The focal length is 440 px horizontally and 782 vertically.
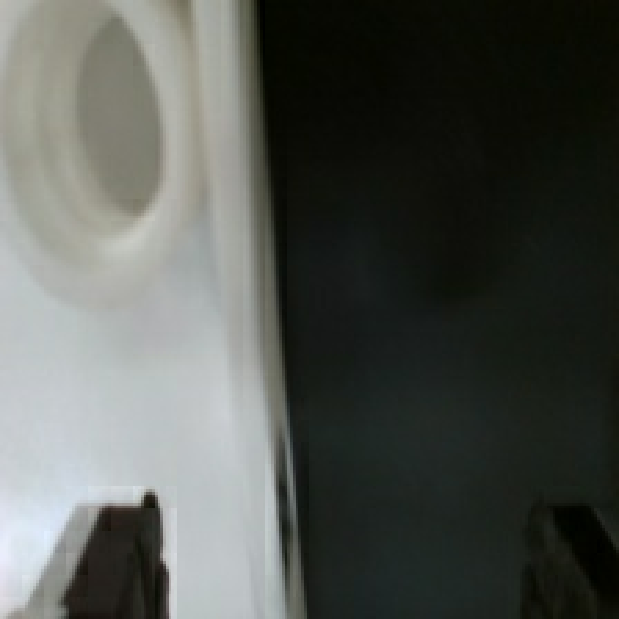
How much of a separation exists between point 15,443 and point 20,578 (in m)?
0.025

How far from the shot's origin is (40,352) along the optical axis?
104mm

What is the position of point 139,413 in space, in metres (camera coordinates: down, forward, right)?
(0.015, 0.109, -0.043)

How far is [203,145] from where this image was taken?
0.315 feet

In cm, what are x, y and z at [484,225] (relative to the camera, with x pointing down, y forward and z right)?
(-1.1, 10.4, 4.1)

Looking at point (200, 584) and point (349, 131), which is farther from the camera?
point (200, 584)

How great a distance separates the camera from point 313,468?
0.116 m

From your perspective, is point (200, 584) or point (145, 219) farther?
point (200, 584)

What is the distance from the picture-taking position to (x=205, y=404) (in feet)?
0.362

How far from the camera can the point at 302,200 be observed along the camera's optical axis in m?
0.101

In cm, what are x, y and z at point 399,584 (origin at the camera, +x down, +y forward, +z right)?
(4.5, 12.5, 2.4)

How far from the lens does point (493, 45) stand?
9.6cm

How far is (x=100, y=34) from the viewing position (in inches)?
3.50

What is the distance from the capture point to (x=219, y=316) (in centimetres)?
10.6

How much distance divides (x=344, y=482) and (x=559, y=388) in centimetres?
5.8

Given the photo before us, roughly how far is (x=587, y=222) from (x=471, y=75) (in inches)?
1.42

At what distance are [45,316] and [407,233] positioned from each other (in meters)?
0.085

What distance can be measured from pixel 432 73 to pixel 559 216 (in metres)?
0.037

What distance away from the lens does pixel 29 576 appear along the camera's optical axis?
4.70 inches
